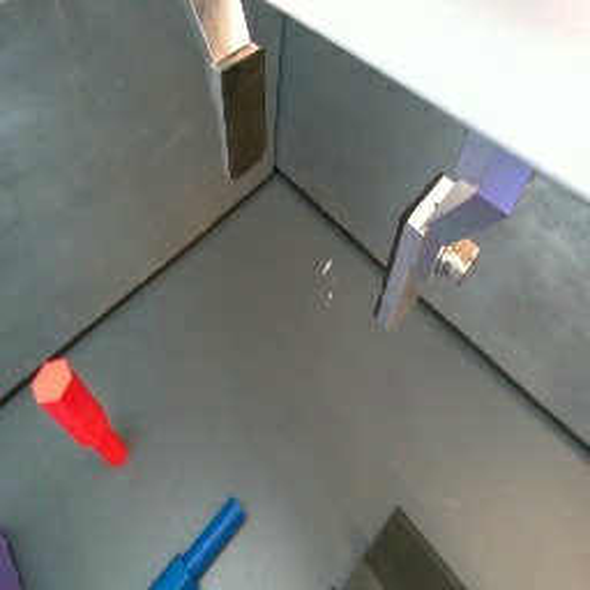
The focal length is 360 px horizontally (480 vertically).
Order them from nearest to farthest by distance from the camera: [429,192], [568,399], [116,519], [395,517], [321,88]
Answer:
[429,192]
[395,517]
[116,519]
[568,399]
[321,88]

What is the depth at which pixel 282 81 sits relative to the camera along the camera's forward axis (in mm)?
434

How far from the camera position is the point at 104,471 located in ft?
0.930

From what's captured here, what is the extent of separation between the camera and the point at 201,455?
0.289 m

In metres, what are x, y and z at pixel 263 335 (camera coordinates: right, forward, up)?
(-0.023, 0.339, -0.027)

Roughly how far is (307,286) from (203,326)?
0.347 ft

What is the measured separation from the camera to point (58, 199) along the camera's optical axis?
31.8 centimetres

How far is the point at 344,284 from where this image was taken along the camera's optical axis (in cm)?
36.6

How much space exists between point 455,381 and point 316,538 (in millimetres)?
158

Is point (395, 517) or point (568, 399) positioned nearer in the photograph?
point (395, 517)

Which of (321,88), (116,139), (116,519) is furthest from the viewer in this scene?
(321,88)

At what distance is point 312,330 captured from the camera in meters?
0.342

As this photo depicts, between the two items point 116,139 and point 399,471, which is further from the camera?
point 116,139

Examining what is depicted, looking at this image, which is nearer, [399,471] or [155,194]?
[399,471]

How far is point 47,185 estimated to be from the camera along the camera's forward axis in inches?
12.33

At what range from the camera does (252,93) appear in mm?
157

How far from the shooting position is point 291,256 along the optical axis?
15.05 inches

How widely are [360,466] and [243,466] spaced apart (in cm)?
9.3

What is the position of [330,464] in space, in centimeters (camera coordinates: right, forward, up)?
(3.4, 28.6, -10.0)

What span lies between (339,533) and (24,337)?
290 millimetres

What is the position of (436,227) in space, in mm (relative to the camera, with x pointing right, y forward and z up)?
(44, 107, 16)

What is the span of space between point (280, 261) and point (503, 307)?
21.1 cm

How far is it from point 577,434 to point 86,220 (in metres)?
0.443
